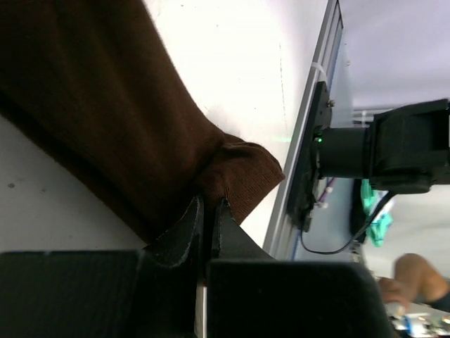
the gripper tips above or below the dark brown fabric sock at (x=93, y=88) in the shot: Below
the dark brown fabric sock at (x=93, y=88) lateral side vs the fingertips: Left
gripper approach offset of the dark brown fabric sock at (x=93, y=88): 1 cm
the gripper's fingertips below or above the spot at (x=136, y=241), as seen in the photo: Above
